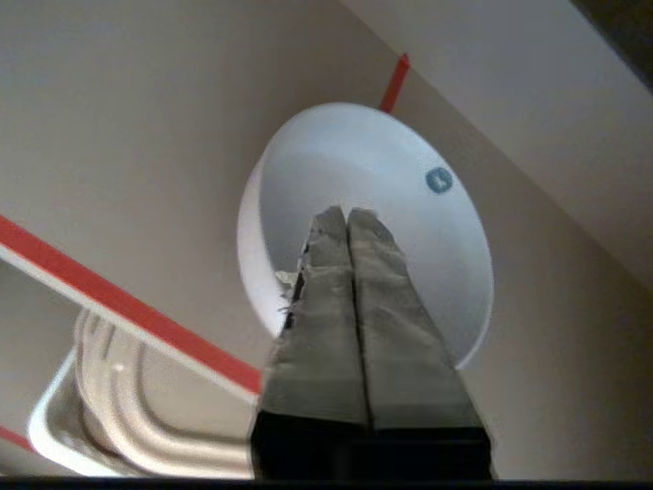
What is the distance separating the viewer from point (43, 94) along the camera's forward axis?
18.3 cm

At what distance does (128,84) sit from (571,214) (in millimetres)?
368

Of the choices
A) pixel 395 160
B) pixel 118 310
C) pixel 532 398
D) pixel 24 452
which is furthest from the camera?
pixel 24 452

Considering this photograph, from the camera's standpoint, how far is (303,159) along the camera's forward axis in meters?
0.21

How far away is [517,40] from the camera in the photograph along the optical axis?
12.21 inches

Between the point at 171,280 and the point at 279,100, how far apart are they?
0.13 m

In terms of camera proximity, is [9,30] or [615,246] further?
[615,246]

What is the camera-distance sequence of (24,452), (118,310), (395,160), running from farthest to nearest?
(24,452) > (395,160) > (118,310)

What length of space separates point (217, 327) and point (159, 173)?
7.5cm

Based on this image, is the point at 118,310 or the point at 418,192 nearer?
the point at 118,310

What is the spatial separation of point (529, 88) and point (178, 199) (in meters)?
0.27

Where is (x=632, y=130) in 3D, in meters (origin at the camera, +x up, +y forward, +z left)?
(0.083, 0.327, -0.220)

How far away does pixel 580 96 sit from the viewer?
1.057 feet

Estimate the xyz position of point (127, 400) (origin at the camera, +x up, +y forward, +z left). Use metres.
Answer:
(-0.092, 0.254, 0.118)

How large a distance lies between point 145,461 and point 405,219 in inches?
8.04

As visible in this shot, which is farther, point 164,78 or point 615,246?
point 615,246

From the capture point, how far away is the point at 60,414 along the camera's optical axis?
33.1 cm

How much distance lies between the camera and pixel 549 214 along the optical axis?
0.39 m

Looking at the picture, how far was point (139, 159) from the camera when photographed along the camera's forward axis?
0.20 metres

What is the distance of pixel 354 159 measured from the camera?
0.22 m

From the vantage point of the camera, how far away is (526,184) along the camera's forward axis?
15.04 inches

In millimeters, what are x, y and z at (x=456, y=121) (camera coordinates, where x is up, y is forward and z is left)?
(98, 358, -102)

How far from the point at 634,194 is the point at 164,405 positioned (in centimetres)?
38.5
